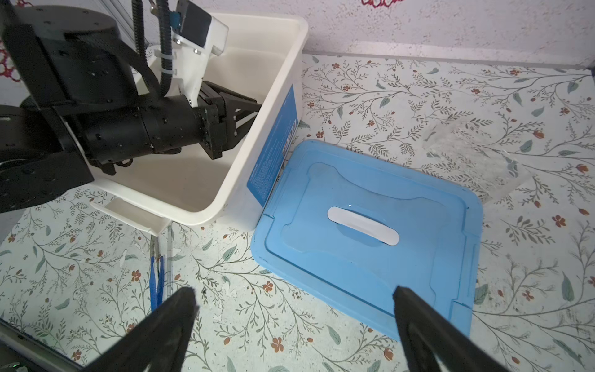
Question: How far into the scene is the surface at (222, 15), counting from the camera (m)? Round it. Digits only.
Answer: 0.36

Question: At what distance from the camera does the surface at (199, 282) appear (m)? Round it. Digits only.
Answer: 0.35

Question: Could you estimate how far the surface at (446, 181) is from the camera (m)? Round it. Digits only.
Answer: 0.35

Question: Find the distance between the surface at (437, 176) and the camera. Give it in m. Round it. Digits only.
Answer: 0.37

